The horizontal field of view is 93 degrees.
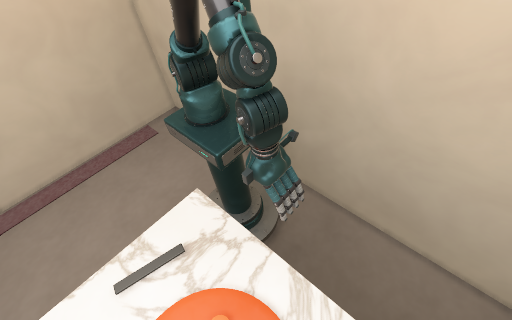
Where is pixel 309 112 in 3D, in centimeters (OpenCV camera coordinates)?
(26.3, -23.4, 119.8)

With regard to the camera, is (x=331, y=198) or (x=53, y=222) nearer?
(x=331, y=198)

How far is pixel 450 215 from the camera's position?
3.298ft

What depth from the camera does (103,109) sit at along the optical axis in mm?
1911

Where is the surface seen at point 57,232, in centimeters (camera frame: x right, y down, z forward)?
(-128.1, 46.8, 157.3)

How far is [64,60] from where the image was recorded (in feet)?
5.229

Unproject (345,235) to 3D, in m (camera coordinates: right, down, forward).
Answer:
(0.507, 0.427, 1.379)

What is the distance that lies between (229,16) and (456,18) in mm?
641

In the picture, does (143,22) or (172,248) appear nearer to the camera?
(172,248)

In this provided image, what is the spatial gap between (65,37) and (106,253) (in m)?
1.373

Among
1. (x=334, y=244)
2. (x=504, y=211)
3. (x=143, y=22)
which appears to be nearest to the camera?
(x=504, y=211)

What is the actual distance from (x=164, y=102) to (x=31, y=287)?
5.256 ft

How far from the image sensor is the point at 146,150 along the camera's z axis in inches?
79.06

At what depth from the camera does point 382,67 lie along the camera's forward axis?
0.832m

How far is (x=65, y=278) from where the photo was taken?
137.0 cm

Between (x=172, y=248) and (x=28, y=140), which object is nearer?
(x=172, y=248)

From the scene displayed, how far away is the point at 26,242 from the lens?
5.073 feet

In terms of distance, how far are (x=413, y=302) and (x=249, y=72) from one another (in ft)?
4.384

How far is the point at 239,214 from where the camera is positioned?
54.12 inches

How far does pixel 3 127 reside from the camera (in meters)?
1.523

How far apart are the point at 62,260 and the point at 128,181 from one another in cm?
60.1

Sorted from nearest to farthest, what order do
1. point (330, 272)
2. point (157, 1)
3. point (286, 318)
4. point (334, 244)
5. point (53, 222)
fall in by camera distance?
point (286, 318)
point (330, 272)
point (334, 244)
point (157, 1)
point (53, 222)

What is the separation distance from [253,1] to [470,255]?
1.436m
